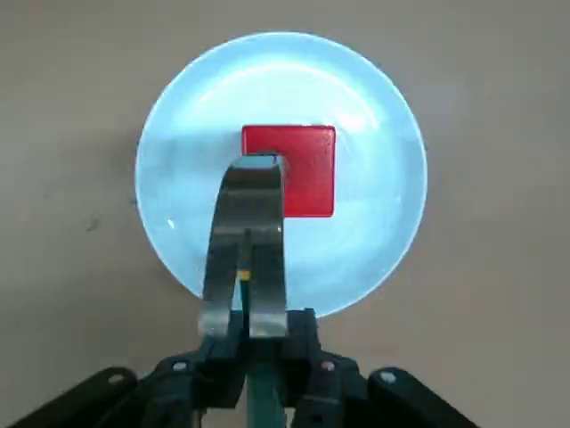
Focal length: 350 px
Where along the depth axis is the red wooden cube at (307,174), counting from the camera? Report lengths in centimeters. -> Approx. 18.5 centimeters
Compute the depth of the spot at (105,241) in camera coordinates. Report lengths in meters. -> Approx. 0.245 meters
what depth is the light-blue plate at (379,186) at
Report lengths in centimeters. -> Approx. 23.5 centimeters
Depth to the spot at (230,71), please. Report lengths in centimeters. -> Approx. 21.6 centimeters
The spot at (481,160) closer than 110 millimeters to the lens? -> No
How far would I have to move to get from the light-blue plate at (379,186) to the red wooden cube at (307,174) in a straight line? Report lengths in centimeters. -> Approx. 7.2 centimeters
